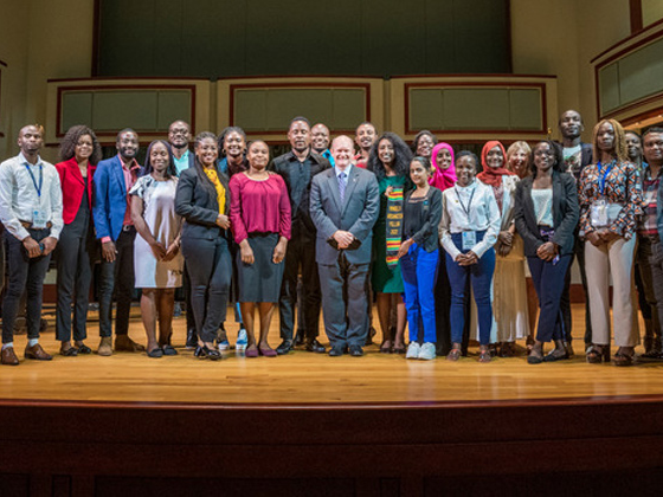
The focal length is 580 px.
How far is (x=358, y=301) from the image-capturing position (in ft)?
11.9

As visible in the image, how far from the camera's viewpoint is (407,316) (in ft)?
12.0

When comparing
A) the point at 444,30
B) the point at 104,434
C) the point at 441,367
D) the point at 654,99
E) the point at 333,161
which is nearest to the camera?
the point at 104,434

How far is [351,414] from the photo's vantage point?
214 cm

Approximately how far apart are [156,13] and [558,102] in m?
6.65

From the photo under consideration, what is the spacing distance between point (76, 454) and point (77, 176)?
6.85ft

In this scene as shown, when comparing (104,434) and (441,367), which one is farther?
(441,367)

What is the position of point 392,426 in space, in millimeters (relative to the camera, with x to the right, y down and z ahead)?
(225, 663, 2151)

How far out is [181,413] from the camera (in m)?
2.12

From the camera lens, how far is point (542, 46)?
9.03 metres

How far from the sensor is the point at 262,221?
11.4ft

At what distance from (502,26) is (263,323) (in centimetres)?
791

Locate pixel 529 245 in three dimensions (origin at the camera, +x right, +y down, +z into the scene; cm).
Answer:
(120, -2, 354)

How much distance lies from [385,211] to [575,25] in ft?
22.7

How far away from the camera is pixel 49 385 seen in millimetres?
2637

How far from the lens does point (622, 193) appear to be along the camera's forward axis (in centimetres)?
328

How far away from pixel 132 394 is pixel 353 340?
1.56 m

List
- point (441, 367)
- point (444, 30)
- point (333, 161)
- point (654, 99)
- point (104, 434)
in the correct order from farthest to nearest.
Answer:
1. point (444, 30)
2. point (654, 99)
3. point (333, 161)
4. point (441, 367)
5. point (104, 434)

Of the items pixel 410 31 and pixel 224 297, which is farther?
pixel 410 31

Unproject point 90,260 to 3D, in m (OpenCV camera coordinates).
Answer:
(-1.58, 0.08, 3.74)

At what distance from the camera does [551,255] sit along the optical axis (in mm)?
3445

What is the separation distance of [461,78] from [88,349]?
6.89m

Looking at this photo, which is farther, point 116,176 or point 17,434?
point 116,176
